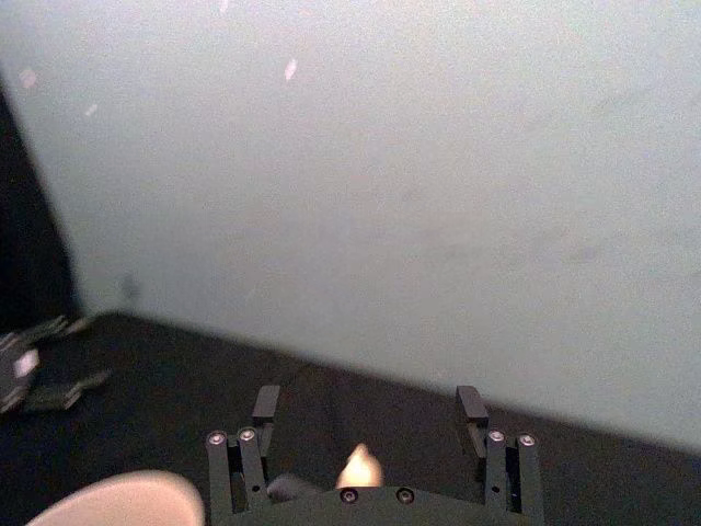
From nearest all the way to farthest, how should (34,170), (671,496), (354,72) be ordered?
1. (671,496)
2. (354,72)
3. (34,170)

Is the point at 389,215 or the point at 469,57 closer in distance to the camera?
the point at 469,57

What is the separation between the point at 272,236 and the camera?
561mm

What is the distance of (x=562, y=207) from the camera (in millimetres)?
360

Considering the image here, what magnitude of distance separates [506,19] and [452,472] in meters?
0.38

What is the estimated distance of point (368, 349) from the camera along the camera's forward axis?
0.53 meters

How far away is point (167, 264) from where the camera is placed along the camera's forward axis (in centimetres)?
72.1

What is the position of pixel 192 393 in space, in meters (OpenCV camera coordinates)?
(-0.193, 0.162, 0.532)

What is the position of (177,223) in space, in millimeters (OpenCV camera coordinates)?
(-264, -63, 667)

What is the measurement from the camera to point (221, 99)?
0.53 m

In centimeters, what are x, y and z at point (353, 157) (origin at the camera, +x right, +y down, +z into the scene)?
(0.5, -11.2, 45.5)

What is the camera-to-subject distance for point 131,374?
1.986ft

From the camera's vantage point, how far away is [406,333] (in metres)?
0.49

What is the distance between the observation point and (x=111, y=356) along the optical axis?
665 mm

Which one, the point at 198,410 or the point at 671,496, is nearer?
the point at 671,496

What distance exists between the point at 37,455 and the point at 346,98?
0.50 metres

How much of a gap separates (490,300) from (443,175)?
0.429 feet

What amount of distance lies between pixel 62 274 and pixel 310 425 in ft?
2.47

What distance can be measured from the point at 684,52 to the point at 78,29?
758 millimetres

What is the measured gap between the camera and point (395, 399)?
46.9 centimetres

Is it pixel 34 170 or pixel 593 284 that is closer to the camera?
pixel 593 284

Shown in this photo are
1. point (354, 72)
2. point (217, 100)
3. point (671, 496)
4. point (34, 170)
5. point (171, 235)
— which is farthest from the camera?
point (34, 170)

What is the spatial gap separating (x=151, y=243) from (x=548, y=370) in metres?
0.63
